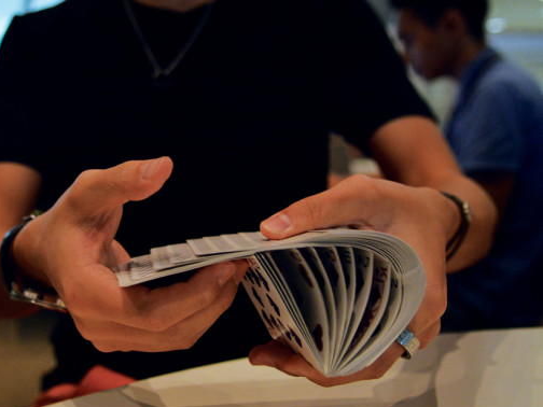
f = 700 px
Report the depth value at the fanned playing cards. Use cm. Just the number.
34.2
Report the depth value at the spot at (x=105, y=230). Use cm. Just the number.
39.3
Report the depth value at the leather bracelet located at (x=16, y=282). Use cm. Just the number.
47.5
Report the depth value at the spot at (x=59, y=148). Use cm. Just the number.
64.5
